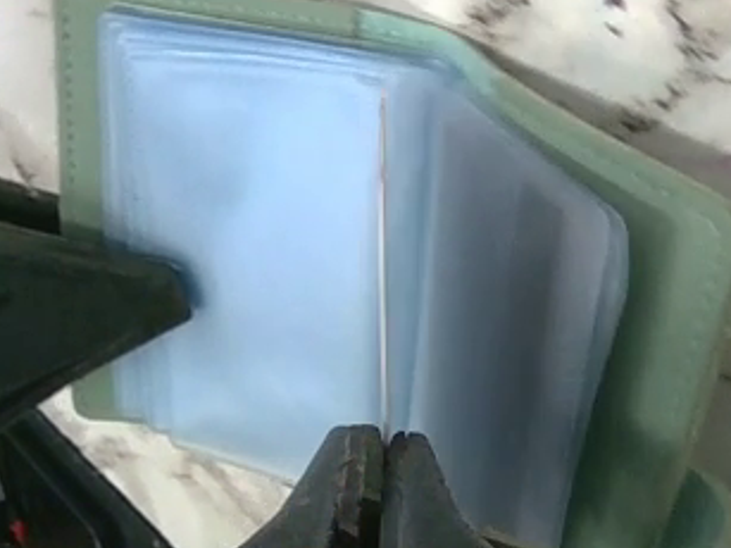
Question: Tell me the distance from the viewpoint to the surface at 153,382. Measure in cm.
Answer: 23.6 centimetres

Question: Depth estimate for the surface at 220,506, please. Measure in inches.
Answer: 12.3 inches

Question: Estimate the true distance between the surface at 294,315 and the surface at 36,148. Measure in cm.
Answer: 17.5 centimetres

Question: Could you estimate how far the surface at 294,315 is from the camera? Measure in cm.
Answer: 21.2 centimetres

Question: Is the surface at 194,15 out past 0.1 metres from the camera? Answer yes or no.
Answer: yes

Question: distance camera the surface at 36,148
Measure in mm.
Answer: 351 millimetres

